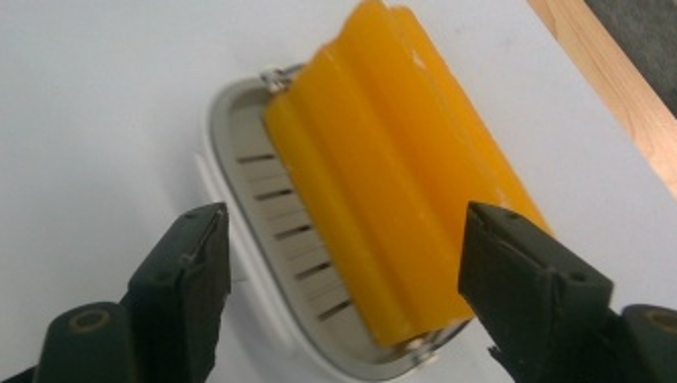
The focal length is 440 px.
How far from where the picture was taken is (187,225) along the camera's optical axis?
0.09m

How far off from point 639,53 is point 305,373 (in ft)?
4.33

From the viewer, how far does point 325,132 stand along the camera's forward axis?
17.7 cm

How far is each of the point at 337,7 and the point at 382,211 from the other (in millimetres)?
142

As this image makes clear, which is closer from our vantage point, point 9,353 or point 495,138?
point 9,353

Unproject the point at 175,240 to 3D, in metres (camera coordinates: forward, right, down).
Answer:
(0.081, -0.031, 0.009)

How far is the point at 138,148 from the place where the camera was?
0.21 m

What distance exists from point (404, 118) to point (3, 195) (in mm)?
179

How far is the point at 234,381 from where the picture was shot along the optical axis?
0.18m

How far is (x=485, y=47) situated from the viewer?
0.26 meters

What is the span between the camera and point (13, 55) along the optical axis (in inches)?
8.18

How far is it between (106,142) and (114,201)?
3.0 cm

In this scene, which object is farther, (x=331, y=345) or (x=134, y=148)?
(x=134, y=148)

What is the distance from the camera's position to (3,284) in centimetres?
17.7

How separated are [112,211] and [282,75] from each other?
9.9 centimetres

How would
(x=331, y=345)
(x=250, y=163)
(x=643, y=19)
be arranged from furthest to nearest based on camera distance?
(x=643, y=19) > (x=250, y=163) > (x=331, y=345)

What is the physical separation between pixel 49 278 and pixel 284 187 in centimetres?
11.1

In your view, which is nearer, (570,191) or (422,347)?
(422,347)

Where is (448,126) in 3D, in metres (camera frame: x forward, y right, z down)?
(0.158, 0.038, -0.022)

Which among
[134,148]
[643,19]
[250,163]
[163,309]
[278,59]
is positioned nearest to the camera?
[163,309]

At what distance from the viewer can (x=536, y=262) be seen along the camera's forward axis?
7.8 centimetres

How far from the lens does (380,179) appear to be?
0.17 m

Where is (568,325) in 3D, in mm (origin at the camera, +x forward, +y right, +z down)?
(72, 37, 22)
